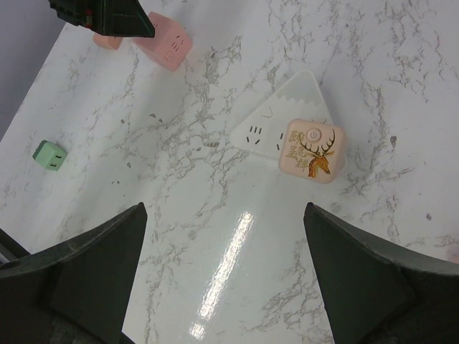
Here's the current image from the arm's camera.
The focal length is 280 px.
The left/right gap between the gripper fingers and the pink socket cube seen at (x=171, y=44) measures 8.6 centimeters left.
For the fingertips to be even with the pink socket cube seen at (x=171, y=44), the arm must advance 36.0 centimeters.
